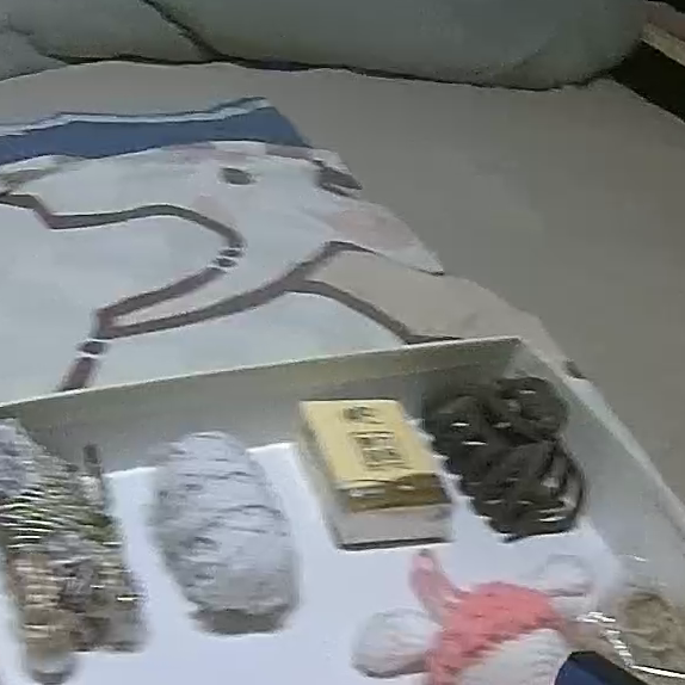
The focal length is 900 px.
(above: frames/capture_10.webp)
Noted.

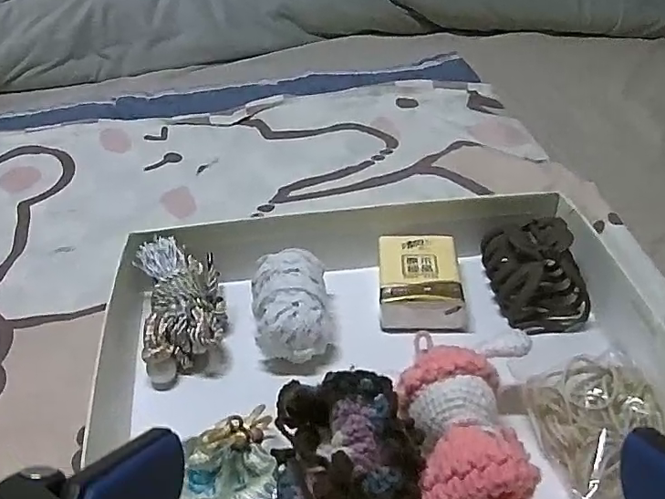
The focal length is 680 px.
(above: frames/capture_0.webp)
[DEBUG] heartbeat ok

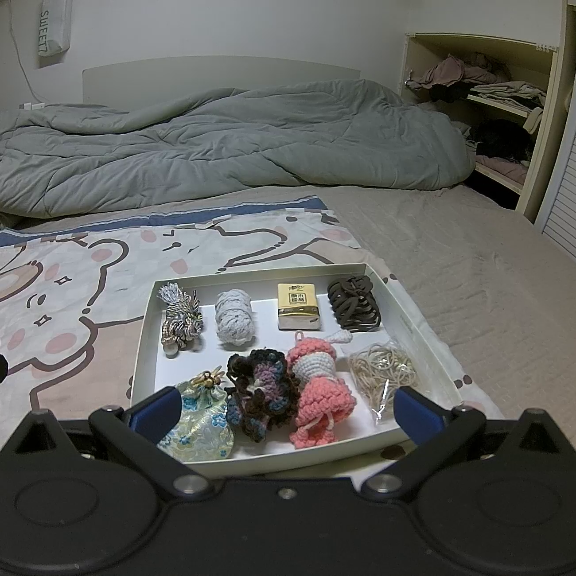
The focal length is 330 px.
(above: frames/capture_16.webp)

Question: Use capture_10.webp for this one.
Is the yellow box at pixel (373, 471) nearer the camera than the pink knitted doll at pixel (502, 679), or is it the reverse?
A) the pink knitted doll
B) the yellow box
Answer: A)

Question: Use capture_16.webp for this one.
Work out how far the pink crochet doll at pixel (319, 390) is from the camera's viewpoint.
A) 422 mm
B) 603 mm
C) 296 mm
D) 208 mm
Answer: C)

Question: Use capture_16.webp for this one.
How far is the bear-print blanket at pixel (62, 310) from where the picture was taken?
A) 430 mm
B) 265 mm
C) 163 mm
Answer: A)

